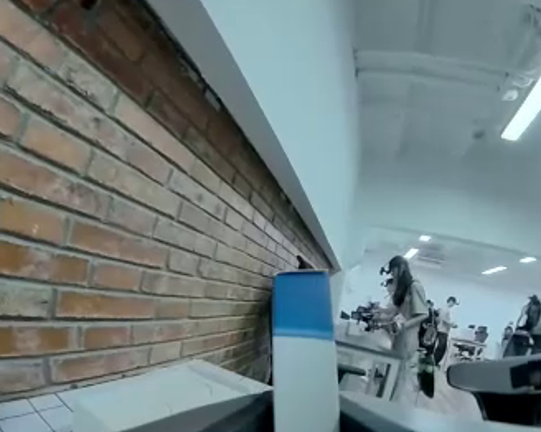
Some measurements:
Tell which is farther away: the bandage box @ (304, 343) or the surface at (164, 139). surface at (164, 139)
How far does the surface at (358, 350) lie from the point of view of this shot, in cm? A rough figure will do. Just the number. 148
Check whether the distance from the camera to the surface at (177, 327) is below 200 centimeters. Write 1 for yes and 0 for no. 1
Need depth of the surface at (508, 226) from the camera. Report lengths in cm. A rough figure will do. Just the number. 239
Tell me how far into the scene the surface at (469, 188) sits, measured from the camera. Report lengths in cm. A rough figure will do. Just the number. 270
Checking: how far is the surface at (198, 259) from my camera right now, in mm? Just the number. 679
